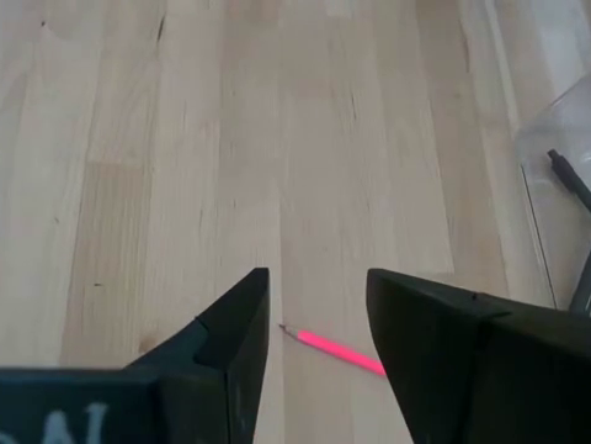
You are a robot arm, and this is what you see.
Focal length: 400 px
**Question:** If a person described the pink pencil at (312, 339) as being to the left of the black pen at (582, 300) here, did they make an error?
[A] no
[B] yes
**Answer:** [A] no

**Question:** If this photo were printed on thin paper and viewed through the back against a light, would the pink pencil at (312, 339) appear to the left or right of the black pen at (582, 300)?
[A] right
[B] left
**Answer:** [A] right

